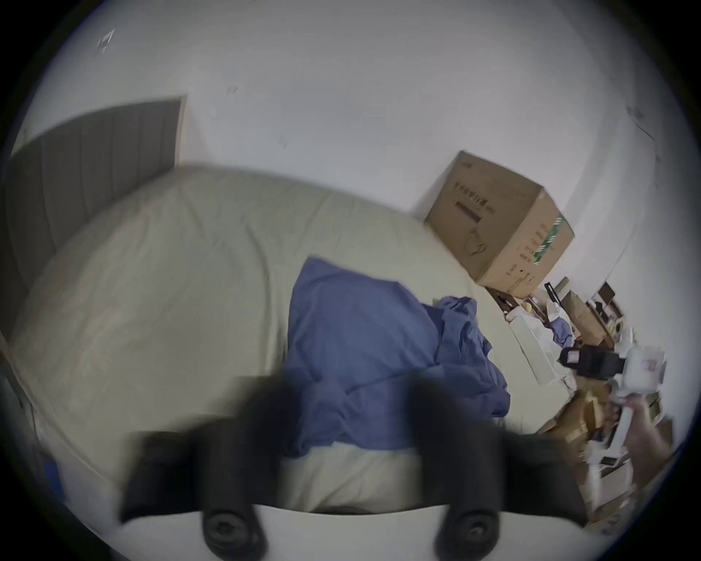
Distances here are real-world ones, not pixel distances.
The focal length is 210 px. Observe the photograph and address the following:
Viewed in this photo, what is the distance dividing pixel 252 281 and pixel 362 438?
31.8 centimetres

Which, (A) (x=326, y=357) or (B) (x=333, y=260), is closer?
(A) (x=326, y=357)

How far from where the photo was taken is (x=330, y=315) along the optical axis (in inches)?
13.92

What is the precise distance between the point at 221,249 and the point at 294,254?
165mm

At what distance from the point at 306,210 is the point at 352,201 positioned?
29.7 centimetres

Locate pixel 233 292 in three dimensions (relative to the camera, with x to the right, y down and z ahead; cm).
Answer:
(-20.6, 1.9, 32.7)

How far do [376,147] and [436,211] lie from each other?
20.47 inches

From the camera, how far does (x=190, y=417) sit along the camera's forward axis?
166mm

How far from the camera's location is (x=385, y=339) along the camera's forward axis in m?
0.350

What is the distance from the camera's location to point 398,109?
77.7 centimetres

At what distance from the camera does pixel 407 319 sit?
1.293 feet

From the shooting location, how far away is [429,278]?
24.47 inches

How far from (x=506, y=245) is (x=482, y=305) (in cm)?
27.4

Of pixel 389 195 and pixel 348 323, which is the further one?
pixel 389 195

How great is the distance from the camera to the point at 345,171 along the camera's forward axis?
0.995 metres

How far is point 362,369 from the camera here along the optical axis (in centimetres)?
29.8

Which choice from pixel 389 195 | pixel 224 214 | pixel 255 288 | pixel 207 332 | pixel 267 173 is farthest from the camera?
pixel 389 195

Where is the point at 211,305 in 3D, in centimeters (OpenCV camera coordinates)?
(-22.8, 3.9, 29.1)

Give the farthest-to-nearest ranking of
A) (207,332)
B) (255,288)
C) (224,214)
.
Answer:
(224,214) → (255,288) → (207,332)

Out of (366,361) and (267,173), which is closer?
(366,361)

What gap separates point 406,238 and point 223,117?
107.0 centimetres

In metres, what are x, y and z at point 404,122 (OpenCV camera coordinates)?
(0.273, -0.807, 0.826)

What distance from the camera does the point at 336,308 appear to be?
14.52 inches
